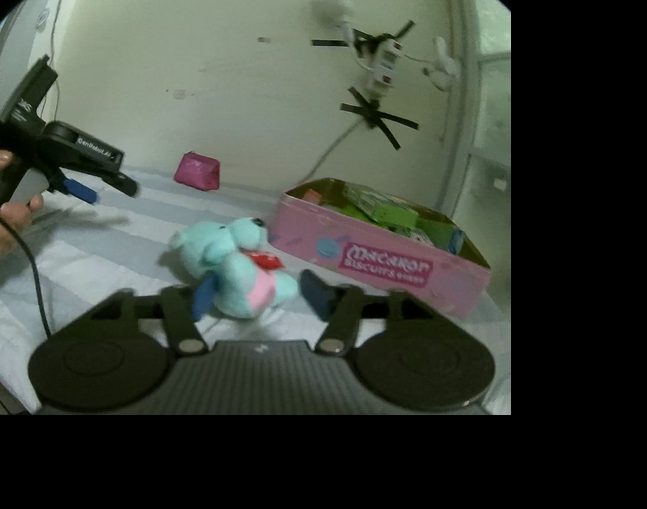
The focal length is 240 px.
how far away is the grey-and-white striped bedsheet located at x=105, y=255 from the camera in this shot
about 21.6 centimetres
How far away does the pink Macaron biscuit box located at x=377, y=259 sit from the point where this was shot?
about 23.9 centimetres
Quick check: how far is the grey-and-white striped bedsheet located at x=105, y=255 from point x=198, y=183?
about 28.7 centimetres
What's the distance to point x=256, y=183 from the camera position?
about 59.2 centimetres
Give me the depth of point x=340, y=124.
about 52.1 centimetres
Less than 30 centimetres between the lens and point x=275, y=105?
nope
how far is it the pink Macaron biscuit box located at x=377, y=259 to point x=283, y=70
about 47.4 centimetres
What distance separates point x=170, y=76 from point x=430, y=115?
about 70.6 centimetres
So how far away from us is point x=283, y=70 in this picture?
about 48.1 centimetres
